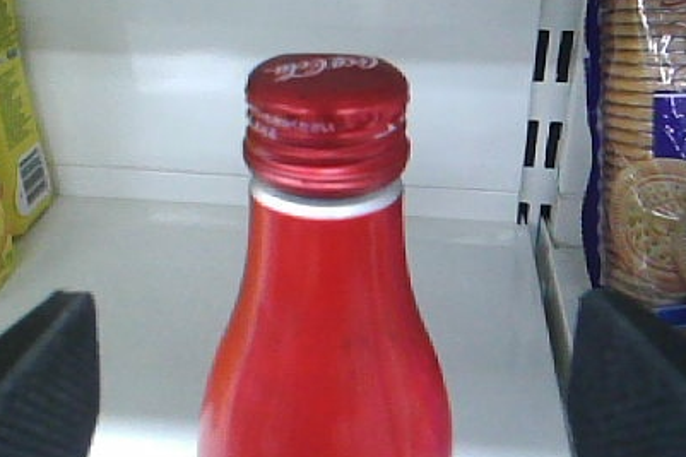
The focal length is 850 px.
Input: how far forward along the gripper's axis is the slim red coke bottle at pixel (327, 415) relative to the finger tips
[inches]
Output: 0.6 in
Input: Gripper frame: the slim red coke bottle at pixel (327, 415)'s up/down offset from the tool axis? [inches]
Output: 0.9 in down
